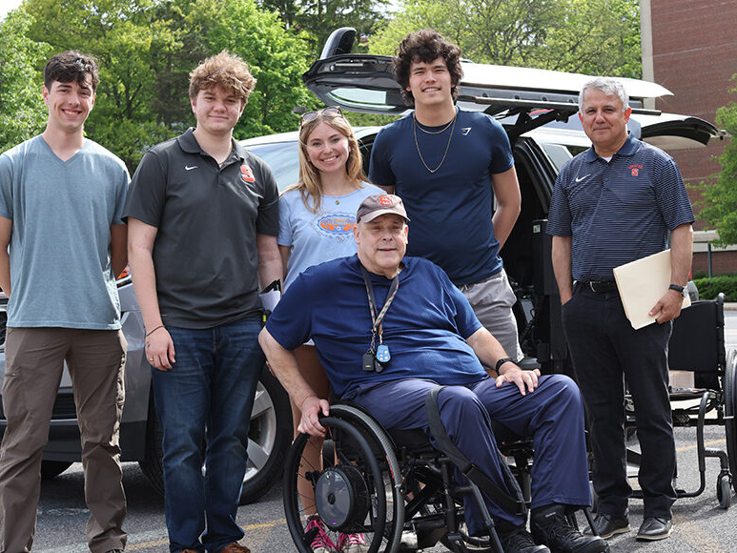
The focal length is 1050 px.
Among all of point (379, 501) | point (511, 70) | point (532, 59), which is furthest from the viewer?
point (532, 59)

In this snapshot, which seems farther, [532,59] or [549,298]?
[532,59]

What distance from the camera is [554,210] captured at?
503 cm

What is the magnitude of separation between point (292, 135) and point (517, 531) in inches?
137

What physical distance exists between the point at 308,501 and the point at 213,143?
4.87 ft

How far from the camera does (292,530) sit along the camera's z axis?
4114mm

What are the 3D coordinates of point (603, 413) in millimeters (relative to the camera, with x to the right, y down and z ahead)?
(1089, 633, 4882)

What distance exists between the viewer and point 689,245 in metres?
4.66

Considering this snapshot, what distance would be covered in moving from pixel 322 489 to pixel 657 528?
1660 mm

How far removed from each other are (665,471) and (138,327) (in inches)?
101

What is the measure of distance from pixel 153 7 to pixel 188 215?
140 feet

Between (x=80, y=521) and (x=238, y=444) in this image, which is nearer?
(x=238, y=444)

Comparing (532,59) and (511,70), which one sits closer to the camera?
(511,70)

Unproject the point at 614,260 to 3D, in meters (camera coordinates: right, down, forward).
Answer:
(1.10, -0.07, 4.74)

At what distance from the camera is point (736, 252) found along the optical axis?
4330cm

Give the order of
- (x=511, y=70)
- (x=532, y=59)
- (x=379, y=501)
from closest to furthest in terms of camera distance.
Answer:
1. (x=379, y=501)
2. (x=511, y=70)
3. (x=532, y=59)

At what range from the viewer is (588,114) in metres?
4.77

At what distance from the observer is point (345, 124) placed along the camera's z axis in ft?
14.7

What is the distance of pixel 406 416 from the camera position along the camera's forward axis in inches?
152

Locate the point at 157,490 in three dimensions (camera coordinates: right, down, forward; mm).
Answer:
(-1072, 1089, 5342)

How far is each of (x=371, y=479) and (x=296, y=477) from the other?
0.41m

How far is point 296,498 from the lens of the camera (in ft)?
13.7

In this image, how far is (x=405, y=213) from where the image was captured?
4319mm
